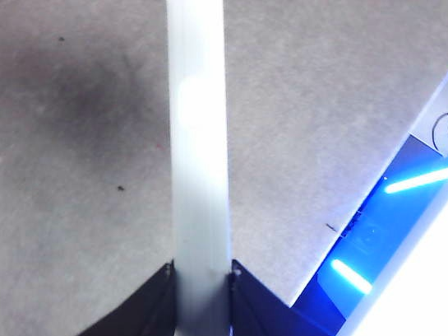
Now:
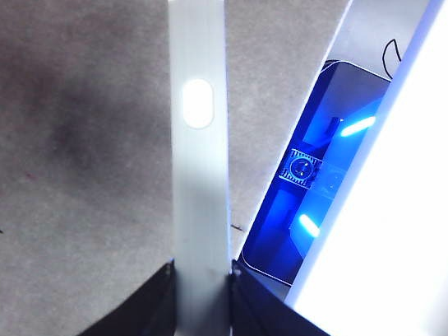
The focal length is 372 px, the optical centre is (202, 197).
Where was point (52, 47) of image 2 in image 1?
hidden
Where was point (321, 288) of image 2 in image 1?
[396, 300]
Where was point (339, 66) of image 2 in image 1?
hidden
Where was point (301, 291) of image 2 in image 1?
[377, 299]
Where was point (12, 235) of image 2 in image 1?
[130, 193]
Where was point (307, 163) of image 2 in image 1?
hidden
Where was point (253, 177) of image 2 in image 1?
[353, 185]
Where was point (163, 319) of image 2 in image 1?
on the gripper
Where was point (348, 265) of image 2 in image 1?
[424, 284]
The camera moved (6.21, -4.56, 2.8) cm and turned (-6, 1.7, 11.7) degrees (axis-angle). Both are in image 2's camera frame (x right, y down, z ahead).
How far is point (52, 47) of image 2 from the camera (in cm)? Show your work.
Same point in image 1: hidden, so can't triangulate
Depth by eye ≈ 23.8 cm
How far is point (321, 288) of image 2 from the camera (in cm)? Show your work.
Same point in image 1: (396, 300)
Lens distortion: small
Without the rotation = (396, 300) rotated by (6, -1.7, -11.7) degrees = (391, 219)
Shift in x = 391 - 321 = 70 px
Pixels from centre = 391 - 202 = 189 px
Depth = (focal length * move right - pixels from centre * move ahead) / shift = (372 * 6.21 - 189 * 2.8) / 70 = (2310.12 - 529.2) / 70 = 1780.92 / 70 = 25.4 cm
